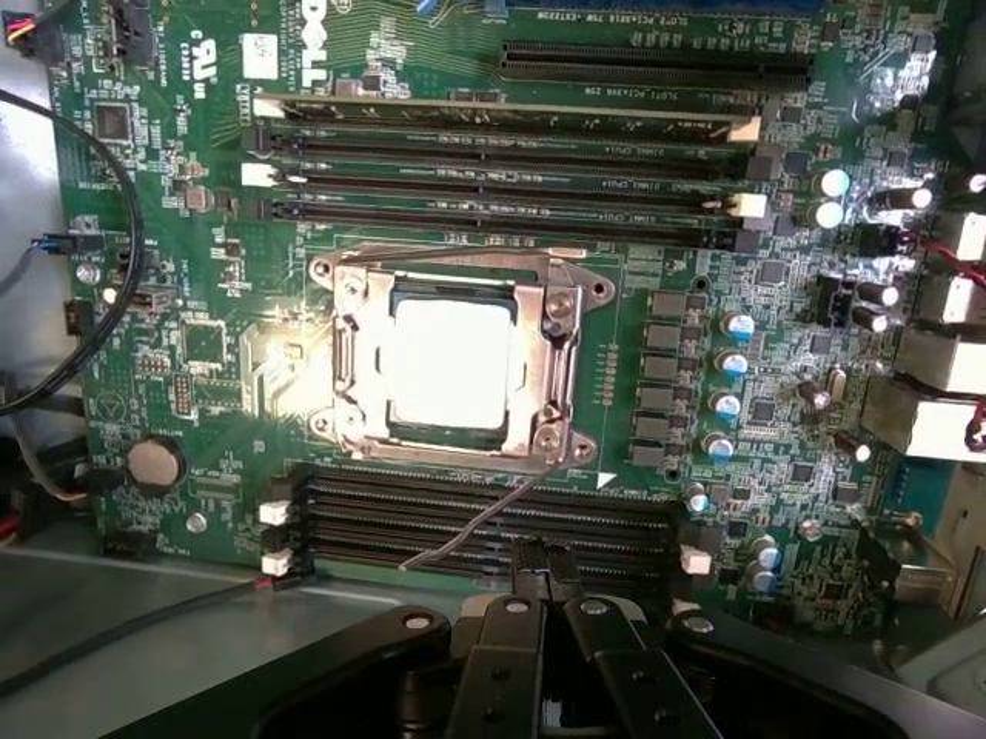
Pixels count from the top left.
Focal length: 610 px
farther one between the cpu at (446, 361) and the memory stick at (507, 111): cpu
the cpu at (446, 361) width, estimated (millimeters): 40
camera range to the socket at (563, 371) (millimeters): 200
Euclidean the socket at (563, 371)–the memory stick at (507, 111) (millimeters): 82
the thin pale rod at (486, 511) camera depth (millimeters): 199
